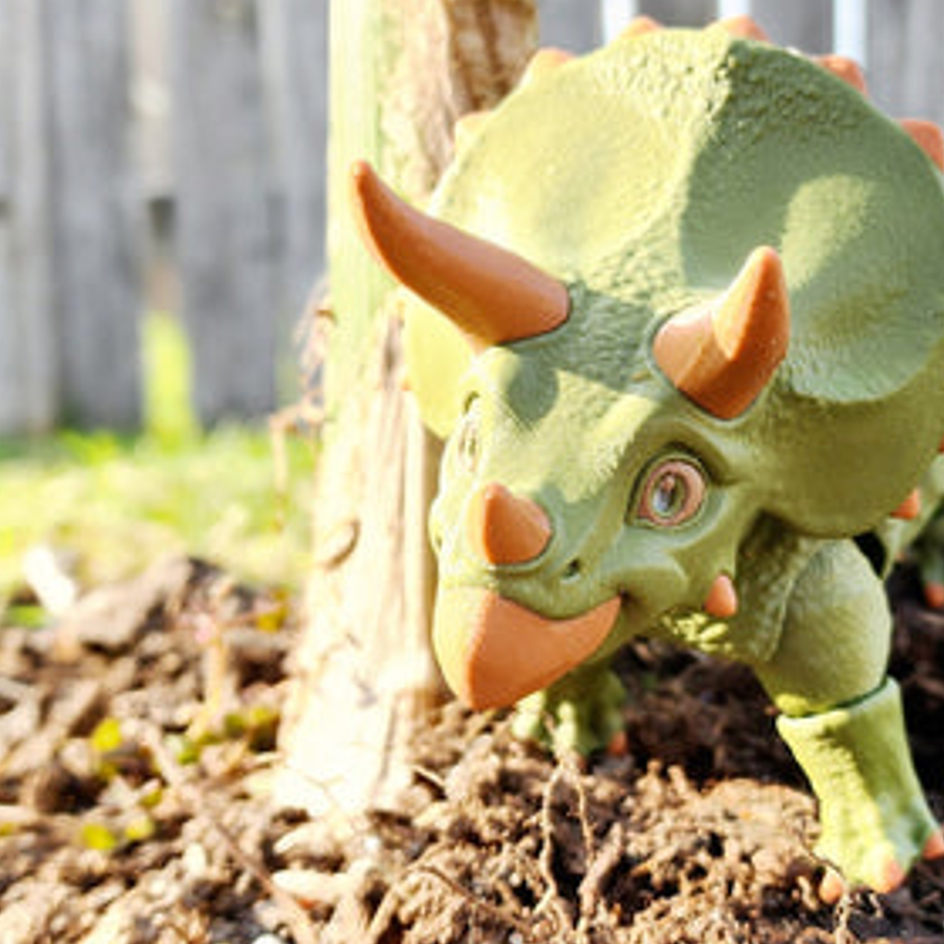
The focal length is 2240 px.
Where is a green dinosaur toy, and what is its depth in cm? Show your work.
Location: (699, 399)
Opposite edges: (625, 35), (834, 885)
Size in the image = √((834 − 625)² + (885 − 35)²) = 875 px
True size ≈ 15.0 cm
Distance from the camera = focal length × true size ÷ size in the image = 2240 × 15.0 ÷ 875 = 38.4 cm
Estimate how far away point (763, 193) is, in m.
0.391
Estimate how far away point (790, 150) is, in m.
0.396
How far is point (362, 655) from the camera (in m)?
0.444
